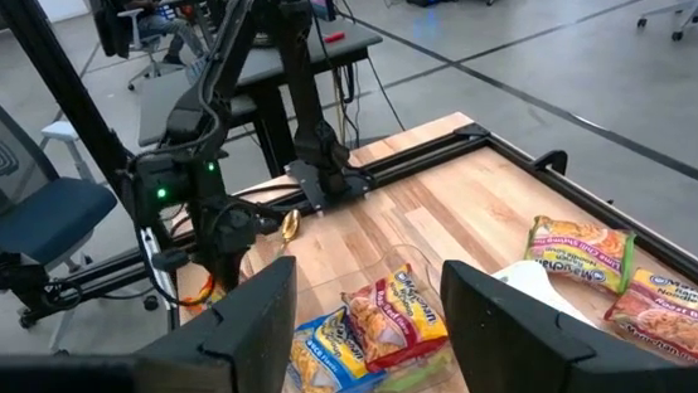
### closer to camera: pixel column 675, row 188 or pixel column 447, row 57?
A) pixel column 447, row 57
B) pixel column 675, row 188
B)

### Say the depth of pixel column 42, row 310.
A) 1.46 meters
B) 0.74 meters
B)

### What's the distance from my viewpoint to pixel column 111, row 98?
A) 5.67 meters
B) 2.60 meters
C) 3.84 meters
C)

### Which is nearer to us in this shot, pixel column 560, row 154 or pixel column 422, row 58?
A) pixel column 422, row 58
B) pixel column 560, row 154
B)

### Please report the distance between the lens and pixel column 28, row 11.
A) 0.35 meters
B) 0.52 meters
B)

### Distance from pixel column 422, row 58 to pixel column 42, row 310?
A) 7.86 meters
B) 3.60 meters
B)

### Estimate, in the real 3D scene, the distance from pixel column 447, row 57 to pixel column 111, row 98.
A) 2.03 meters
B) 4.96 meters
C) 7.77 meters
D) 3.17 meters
D)

